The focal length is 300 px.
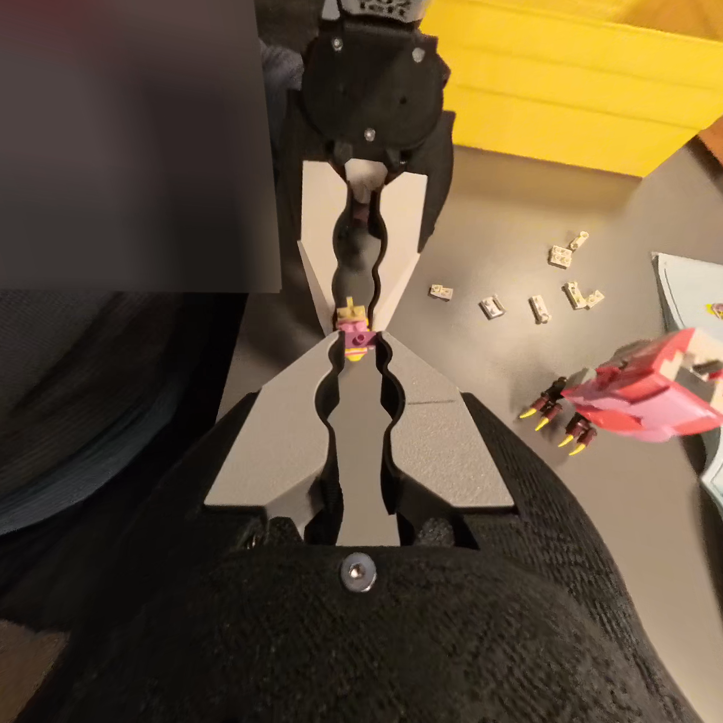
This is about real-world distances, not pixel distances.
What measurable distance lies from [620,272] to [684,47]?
15.1cm

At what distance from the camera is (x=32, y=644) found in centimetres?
64.6

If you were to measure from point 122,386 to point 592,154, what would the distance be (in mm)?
451

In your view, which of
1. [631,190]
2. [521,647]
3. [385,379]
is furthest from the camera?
[631,190]

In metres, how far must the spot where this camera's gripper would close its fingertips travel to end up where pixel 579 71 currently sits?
0.28

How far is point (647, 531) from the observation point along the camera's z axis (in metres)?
0.19

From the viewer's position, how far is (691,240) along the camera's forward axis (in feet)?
0.93

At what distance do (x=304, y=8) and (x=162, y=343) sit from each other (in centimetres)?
154.2

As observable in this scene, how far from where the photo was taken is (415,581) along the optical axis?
0.05 metres

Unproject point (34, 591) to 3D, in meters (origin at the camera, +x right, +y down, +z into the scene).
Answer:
(-0.237, 0.166, 0.219)

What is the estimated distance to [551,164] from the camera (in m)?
0.31

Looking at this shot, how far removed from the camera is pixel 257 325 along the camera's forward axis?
22.0 centimetres

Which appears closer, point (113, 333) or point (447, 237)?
point (113, 333)

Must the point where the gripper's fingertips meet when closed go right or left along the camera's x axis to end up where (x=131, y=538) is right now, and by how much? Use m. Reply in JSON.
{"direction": "left", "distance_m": 0.044}

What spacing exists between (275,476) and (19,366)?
16.5 cm

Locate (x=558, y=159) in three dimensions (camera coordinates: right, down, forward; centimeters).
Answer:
(19.7, -20.2, 30.3)

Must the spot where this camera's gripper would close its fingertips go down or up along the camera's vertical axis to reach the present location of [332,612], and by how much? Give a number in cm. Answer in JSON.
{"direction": "down", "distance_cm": 5.1}

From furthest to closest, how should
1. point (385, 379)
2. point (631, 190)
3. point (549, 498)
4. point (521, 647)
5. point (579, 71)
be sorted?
point (631, 190), point (579, 71), point (385, 379), point (549, 498), point (521, 647)

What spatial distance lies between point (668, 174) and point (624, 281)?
166 millimetres

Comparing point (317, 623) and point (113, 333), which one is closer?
point (317, 623)

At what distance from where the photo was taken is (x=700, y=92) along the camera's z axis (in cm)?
23.4

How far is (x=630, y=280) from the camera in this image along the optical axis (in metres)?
0.26

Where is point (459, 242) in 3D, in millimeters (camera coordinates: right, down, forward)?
(85, -103, 262)

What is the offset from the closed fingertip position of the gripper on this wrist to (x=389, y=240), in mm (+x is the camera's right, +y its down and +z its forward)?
(17, -55, 20)

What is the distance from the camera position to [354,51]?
14.9cm

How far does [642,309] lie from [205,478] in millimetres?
331

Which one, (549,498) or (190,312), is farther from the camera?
(190,312)
